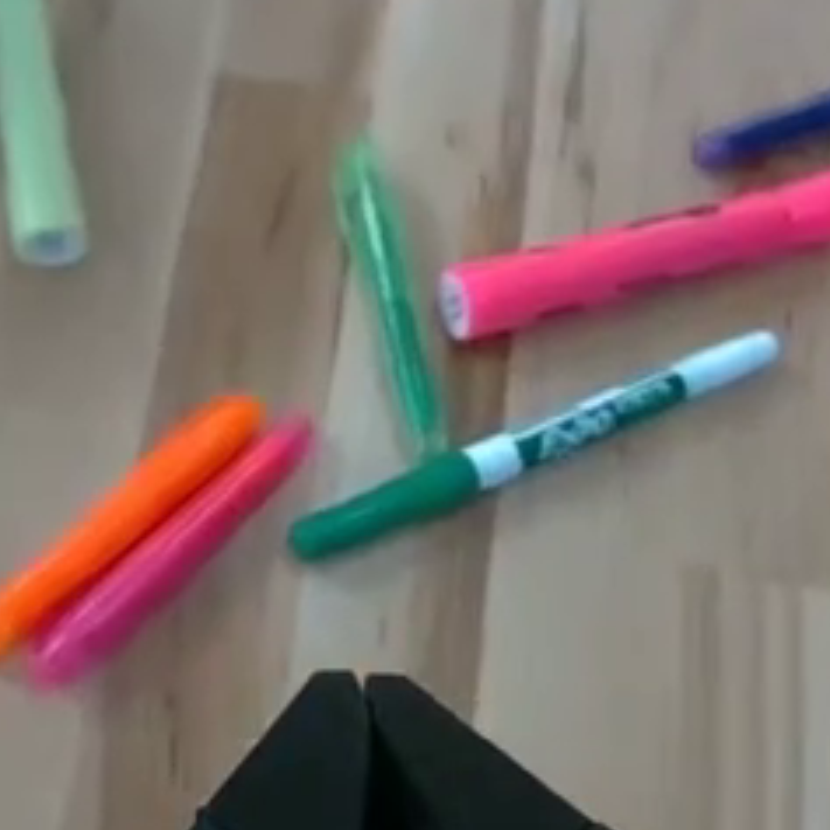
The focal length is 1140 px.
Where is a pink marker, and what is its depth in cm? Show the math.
Location: (145, 579)
Endpoints: (34, 682), (311, 430)
Size in the image = sqrt((311 - 34)^2 + (682 - 430)^2) = 374 px
Real size: about 8.8 cm
Distance = focal length * real size / size in the image = 1140 * 8.8 / 374 = 26.8 cm
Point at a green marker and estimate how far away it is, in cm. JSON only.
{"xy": [464, 474], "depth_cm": 26.9}
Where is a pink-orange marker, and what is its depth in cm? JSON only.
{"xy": [520, 288], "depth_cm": 27.9}
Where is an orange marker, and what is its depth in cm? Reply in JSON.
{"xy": [215, 429], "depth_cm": 26.9}
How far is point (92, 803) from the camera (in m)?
0.25
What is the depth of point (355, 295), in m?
0.29
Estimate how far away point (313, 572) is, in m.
0.27
